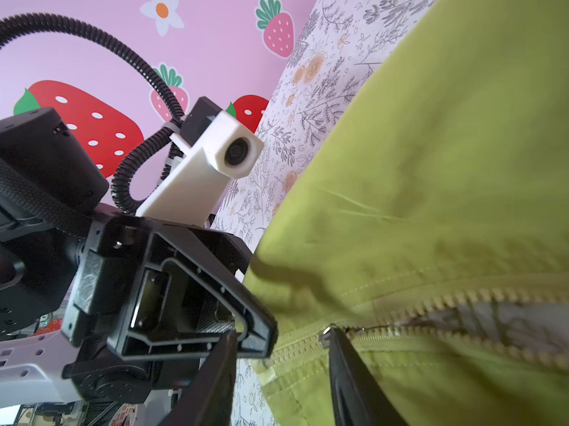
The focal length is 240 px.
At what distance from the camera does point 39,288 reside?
158mm

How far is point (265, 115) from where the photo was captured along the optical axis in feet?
1.468

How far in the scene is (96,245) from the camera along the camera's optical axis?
0.118m

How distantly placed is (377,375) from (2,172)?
0.714ft

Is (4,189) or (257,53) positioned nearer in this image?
(4,189)

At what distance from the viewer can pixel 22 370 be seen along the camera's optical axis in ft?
0.778

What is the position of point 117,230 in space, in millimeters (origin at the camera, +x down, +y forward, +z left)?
(9, 123, 87)

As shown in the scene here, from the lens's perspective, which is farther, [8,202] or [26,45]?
[26,45]

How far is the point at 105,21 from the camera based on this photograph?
1.214ft

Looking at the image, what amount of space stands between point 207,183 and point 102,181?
0.074m

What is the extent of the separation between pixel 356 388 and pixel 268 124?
40.6 cm

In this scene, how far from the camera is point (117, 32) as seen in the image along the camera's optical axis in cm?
38.0

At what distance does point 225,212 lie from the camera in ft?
1.598

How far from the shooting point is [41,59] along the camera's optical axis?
366 mm

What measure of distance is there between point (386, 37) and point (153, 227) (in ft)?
0.848

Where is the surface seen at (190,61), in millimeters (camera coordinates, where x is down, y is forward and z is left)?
(-261, 432, 174)

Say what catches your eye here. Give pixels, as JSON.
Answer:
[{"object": "zipper slider", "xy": [326, 336]}]

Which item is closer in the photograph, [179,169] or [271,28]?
[179,169]
